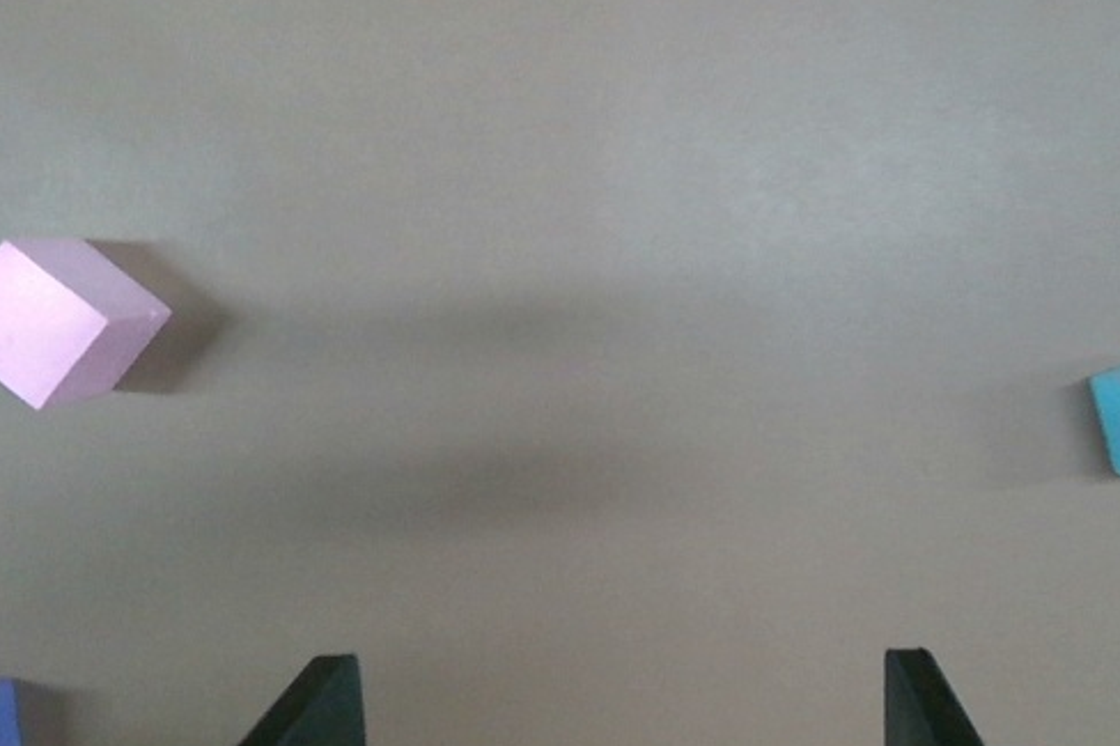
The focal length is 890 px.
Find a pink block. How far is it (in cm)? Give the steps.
Location: (53, 322)
Edges: (3, 384), (103, 258)
Span in pixels = √((103 - 3)² + (384 - 258)²) = 161 px
Actual span ≈ 7.9 cm
Distance = focal length · actual span / span in pixels = 890 · 7.9 / 161 = 43.7 cm
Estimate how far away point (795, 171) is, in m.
0.486
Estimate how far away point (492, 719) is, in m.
0.516
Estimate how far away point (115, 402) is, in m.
0.495
